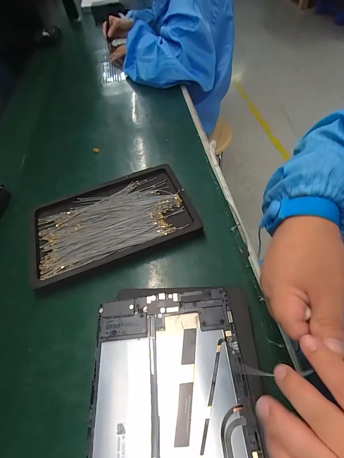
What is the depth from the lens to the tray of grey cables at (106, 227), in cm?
37.2
